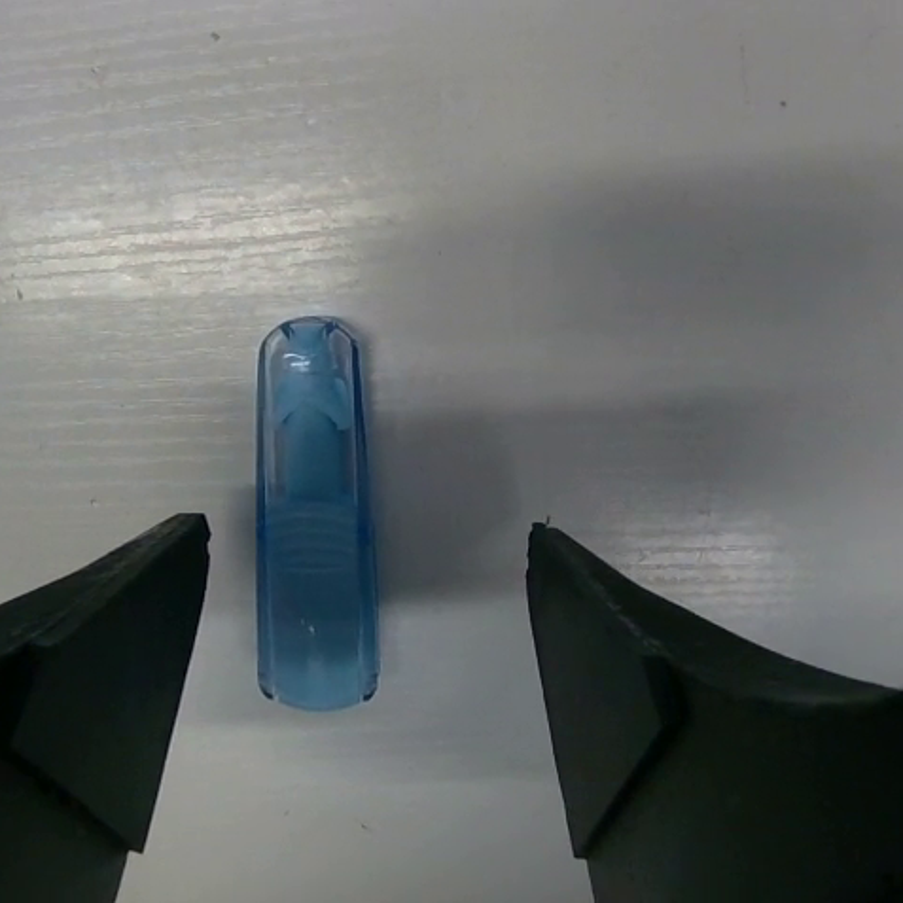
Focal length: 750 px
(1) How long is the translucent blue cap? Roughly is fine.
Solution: about 8 centimetres
